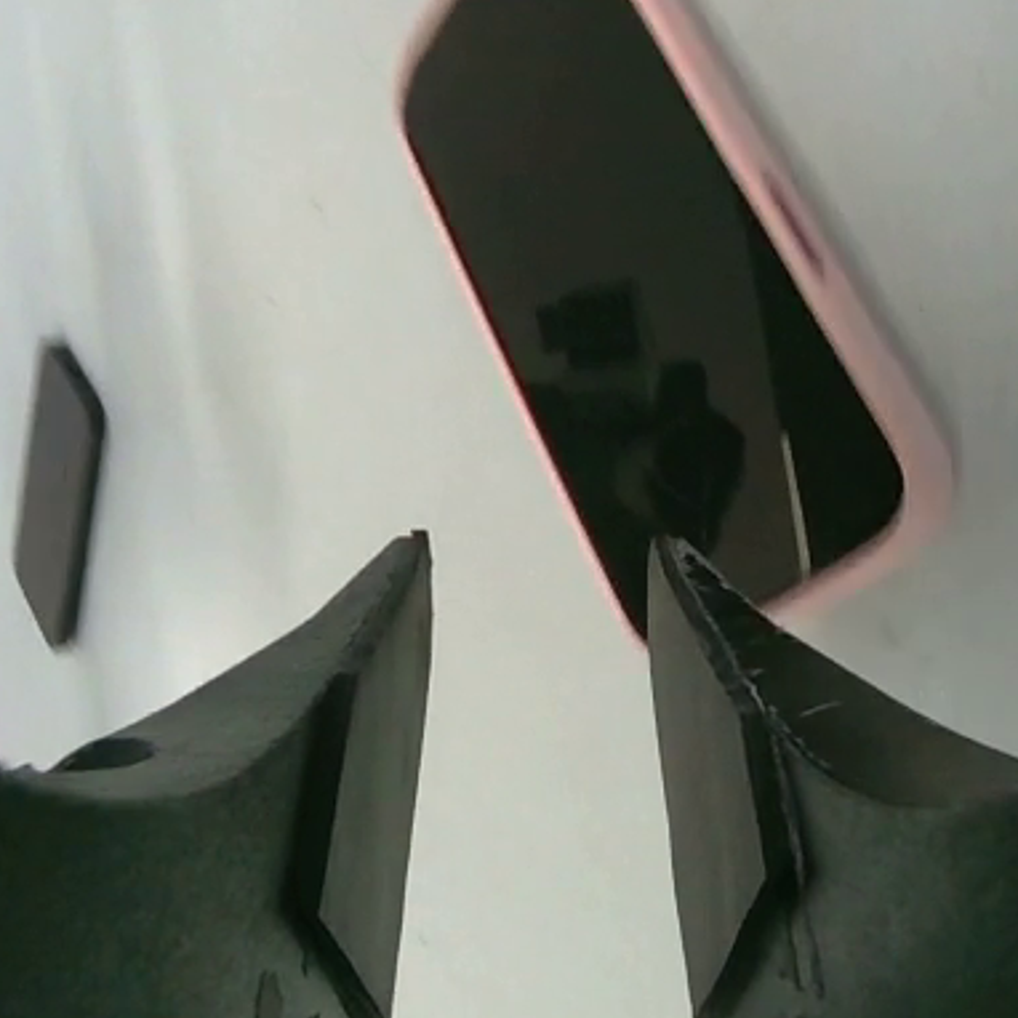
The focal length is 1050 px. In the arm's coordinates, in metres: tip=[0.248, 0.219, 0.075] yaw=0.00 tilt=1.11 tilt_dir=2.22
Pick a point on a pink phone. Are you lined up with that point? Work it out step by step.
Pink phone: at (715, 393)
Going straight down, the gripper lands at: (744, 528)
Offset right in the image ≈ -0.005 m
Offset up in the image ≈ 0.023 m
Image right, in the arm's axes = (cos(yaw), sin(yaw)) = (cos(0.00), sin(0.00)) = (1.000, 0.000)
Image up, in the arm's axes = (-sin(yaw), cos(yaw)) = (0.000, 1.000)
Move = offset right × image right + offset up × image up = -0.005 × (1.000, 0.000) + 0.023 × (0.000, 1.000) = (-0.005, 0.023) m
Goal = tip + move = (0.248, 0.219) + (-0.005, 0.023) = (0.243, 0.242) m
Distance to move = √((-0.005)² + 0.023²) = 0.024 m
Lined up (within 0.02 m)? 0.024 ≥ 0.02, so no
